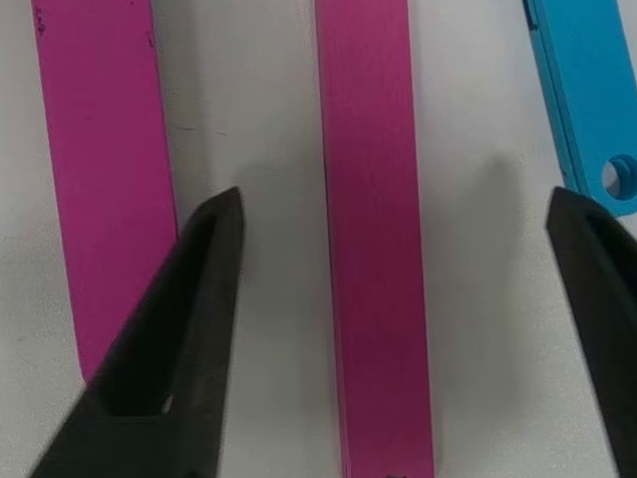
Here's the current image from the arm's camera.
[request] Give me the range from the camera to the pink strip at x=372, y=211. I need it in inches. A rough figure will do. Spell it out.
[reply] five inches
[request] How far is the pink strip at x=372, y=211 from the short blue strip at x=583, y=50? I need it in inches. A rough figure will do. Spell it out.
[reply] two inches
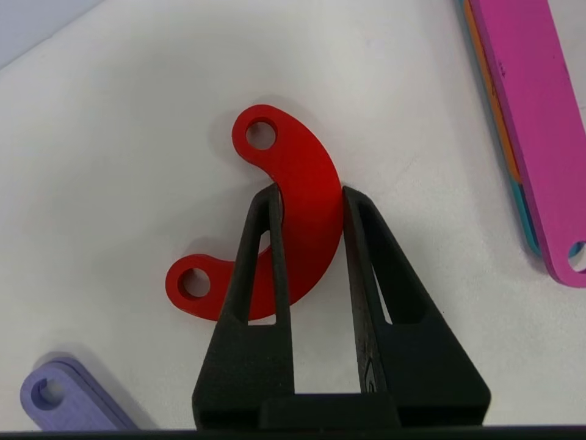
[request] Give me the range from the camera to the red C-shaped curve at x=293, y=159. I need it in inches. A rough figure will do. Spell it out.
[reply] five inches
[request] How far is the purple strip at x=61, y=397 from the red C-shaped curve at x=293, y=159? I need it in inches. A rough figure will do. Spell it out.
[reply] four inches
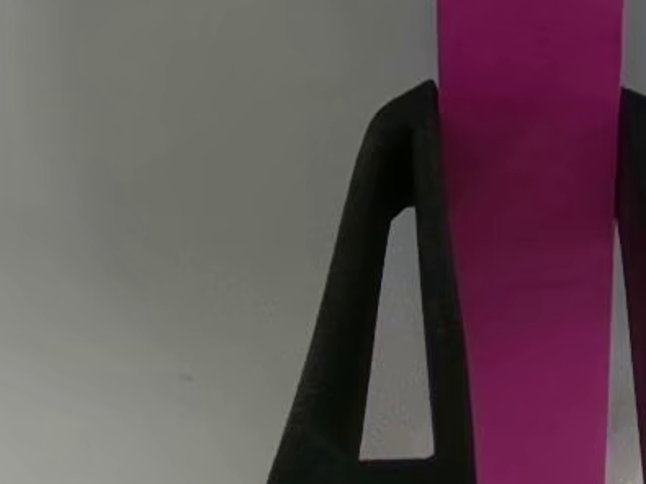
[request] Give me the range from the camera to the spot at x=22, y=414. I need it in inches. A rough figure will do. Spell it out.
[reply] six inches
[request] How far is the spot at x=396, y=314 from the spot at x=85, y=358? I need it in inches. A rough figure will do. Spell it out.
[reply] two inches
